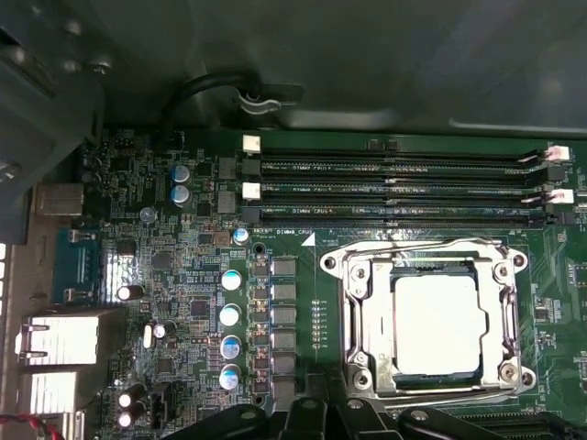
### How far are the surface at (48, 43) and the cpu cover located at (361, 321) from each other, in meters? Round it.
Approx. 0.15 meters.

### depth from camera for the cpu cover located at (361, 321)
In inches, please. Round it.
Approx. 6 inches.

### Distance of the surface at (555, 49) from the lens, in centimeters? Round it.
Approx. 11 centimeters.

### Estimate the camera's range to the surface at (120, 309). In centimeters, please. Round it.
Approx. 15 centimeters.

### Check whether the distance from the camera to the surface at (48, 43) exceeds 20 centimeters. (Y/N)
N.

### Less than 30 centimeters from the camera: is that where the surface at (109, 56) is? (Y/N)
Y.

